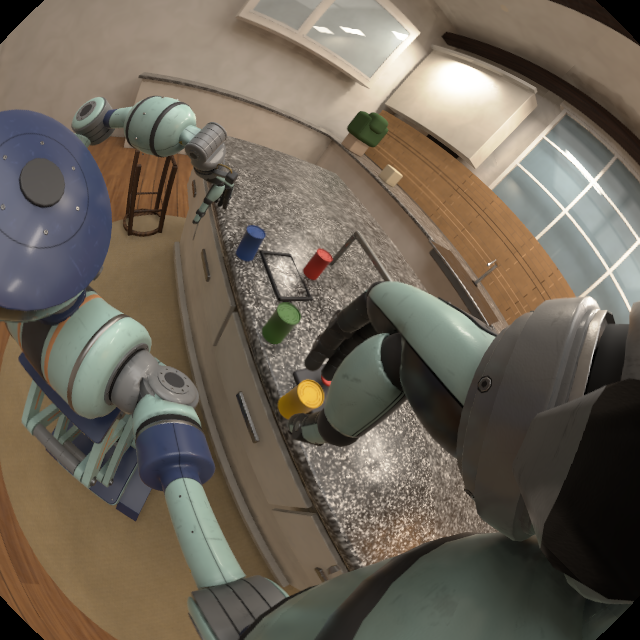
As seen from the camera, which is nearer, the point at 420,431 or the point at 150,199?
the point at 420,431

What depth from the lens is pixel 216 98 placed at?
204.1 centimetres

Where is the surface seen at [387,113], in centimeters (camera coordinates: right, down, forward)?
(111.9, -342.4, 314.1)

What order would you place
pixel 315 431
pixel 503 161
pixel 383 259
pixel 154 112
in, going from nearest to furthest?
pixel 315 431
pixel 154 112
pixel 383 259
pixel 503 161

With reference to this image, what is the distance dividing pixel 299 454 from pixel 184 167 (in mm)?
3235

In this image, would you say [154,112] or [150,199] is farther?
[150,199]

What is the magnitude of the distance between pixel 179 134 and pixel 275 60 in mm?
3590

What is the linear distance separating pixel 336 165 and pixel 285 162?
2269 mm

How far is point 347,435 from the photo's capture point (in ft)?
0.336

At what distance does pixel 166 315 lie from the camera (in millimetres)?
1379

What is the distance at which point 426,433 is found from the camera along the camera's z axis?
2.299ft

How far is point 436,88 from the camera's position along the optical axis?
7.757 ft

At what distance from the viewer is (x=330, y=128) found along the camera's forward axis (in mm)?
3406

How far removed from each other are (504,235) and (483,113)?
67.23 inches

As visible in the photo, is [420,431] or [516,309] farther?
[516,309]

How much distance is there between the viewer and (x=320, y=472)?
18.17 inches

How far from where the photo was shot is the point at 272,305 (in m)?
0.657

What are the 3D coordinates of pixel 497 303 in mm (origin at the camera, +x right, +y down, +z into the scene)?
(2007, -187, 2391)

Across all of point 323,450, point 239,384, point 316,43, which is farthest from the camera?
point 316,43

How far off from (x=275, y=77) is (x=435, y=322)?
4057 millimetres

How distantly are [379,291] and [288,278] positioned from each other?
65.7 centimetres

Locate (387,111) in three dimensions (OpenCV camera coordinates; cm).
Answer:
(119.9, -370.4, 334.4)

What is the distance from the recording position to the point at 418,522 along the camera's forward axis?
1.602ft
